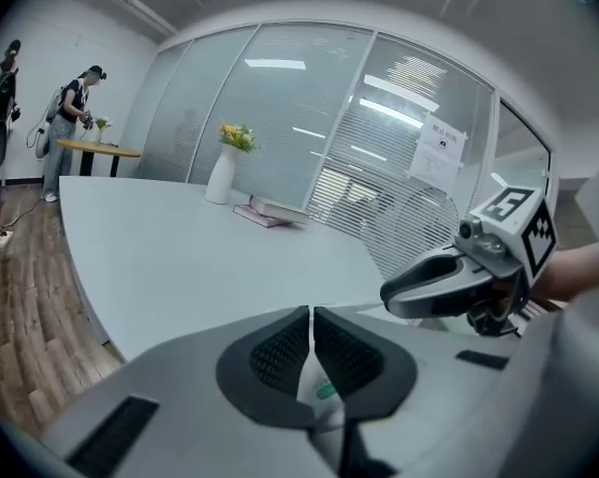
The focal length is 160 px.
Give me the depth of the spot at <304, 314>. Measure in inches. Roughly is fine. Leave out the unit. 4
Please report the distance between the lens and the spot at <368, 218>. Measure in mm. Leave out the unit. 957
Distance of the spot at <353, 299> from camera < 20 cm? No
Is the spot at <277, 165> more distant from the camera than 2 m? No
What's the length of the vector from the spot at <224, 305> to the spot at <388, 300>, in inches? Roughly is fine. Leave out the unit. 7
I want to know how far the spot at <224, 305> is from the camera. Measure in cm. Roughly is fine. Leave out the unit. 19
